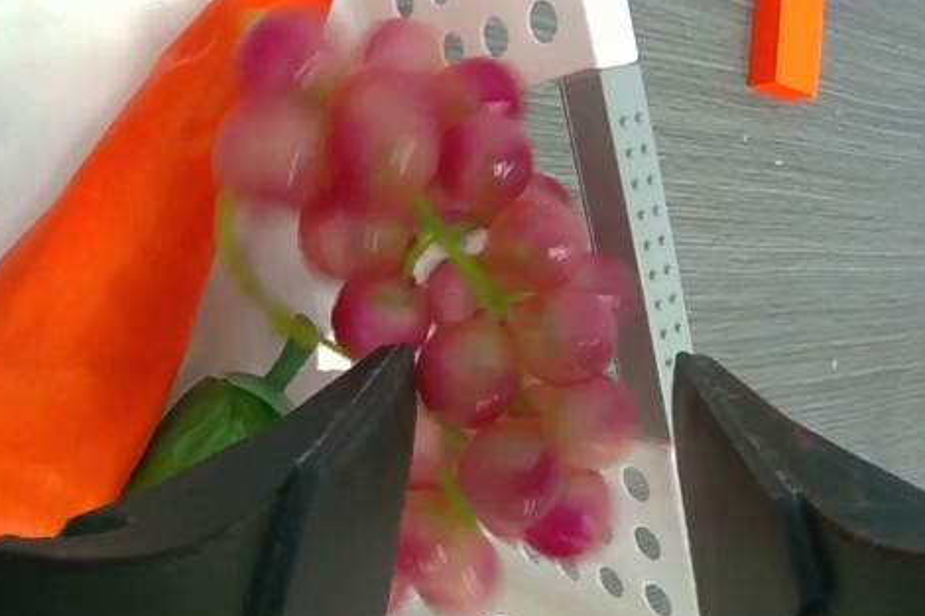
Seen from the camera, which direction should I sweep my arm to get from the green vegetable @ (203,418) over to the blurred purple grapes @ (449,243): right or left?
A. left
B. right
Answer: B.
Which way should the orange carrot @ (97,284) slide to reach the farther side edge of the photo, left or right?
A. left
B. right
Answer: B.
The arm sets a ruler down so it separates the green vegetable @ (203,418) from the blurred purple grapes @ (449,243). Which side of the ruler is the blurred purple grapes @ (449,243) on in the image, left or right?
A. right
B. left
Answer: A.
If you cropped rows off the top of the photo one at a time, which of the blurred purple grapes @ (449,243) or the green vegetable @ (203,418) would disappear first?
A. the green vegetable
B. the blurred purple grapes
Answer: B.
